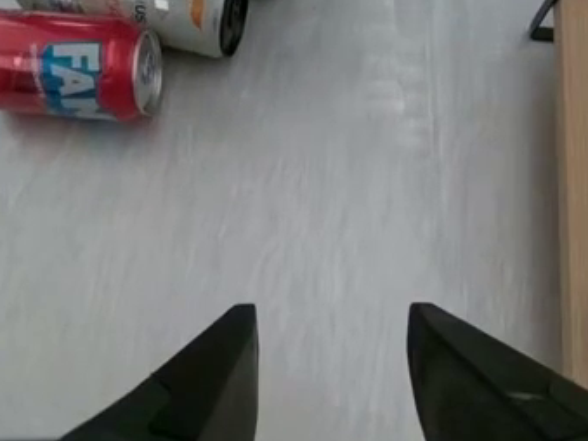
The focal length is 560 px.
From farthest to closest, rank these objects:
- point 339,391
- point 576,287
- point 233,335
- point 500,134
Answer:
1. point 500,134
2. point 339,391
3. point 576,287
4. point 233,335

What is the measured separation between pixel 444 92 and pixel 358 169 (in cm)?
8.5

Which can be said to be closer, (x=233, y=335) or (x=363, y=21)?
(x=233, y=335)

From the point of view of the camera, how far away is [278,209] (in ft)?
1.270

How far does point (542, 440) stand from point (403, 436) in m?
0.296

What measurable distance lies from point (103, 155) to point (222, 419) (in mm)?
360

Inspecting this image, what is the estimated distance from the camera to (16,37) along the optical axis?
34.2 cm

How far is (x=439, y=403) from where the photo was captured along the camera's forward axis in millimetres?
93

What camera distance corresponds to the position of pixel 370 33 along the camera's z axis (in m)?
0.426

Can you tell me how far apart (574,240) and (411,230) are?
100 millimetres

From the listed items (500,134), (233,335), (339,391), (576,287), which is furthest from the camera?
(500,134)

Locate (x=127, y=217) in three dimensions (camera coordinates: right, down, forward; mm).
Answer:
(-114, -2, 385)

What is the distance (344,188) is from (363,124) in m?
0.050

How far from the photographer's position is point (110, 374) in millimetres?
349

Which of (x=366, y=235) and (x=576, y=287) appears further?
(x=366, y=235)

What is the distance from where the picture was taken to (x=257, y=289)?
370mm

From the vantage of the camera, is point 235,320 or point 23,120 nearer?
point 235,320

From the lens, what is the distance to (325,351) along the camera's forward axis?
0.356 m

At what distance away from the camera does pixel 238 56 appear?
420mm

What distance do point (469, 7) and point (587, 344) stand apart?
261 mm

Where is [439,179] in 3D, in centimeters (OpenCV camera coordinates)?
(9.9, -2.7, 39.0)

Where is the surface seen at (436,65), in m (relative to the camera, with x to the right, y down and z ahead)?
(0.103, -0.112, 0.416)

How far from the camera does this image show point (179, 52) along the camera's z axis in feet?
1.374
